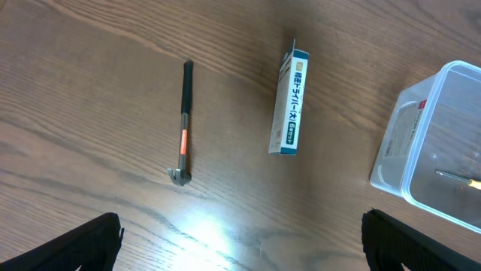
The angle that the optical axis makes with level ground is 84 deg.
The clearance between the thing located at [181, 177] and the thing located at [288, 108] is 11.1 centimeters.
